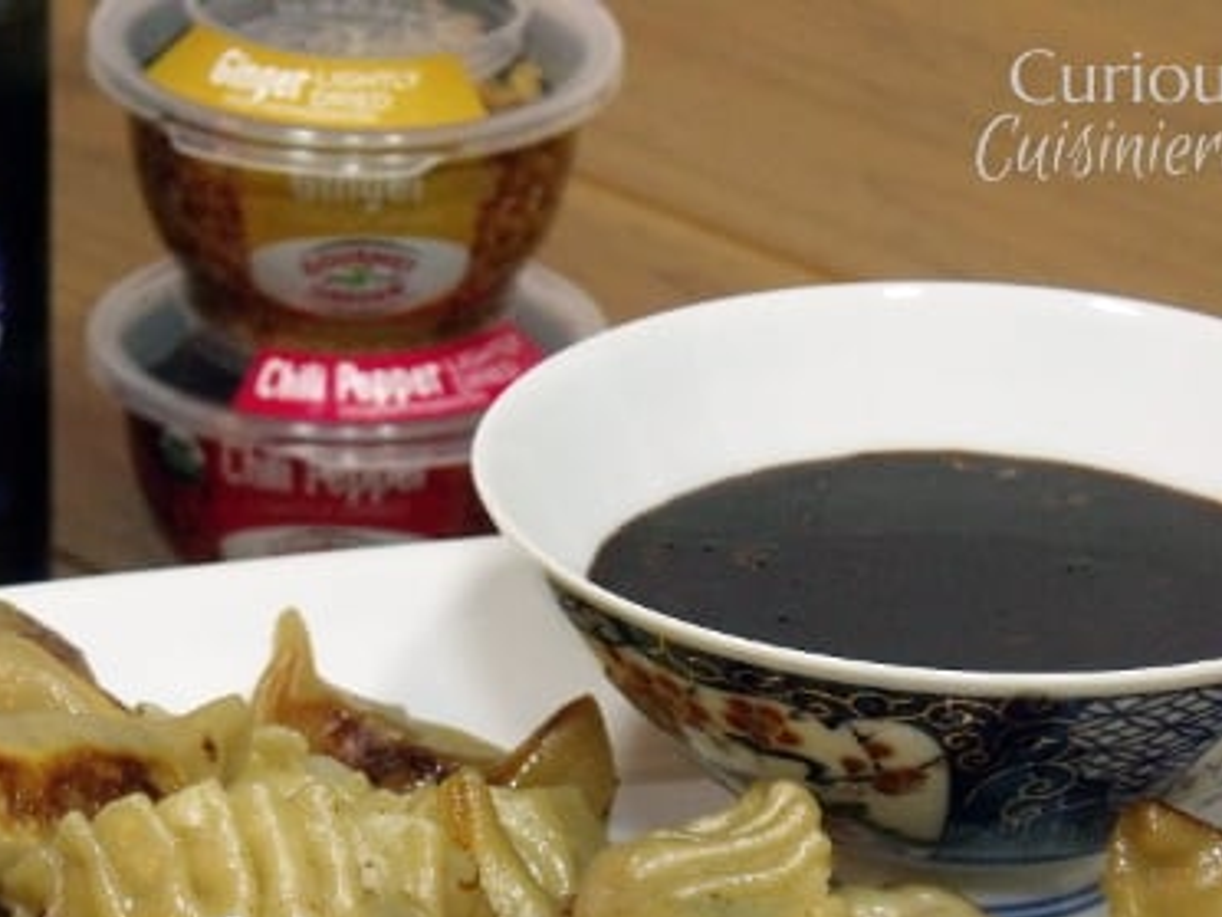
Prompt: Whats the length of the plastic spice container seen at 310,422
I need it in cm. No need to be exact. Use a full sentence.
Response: Based on the photo, the length of the plastic spice container seen at 310,422 is estimated at 8 cm.

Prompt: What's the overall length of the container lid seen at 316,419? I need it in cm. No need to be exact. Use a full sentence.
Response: The true length of the container lid seen at 316,419, not its pixel size, is 9 cm.

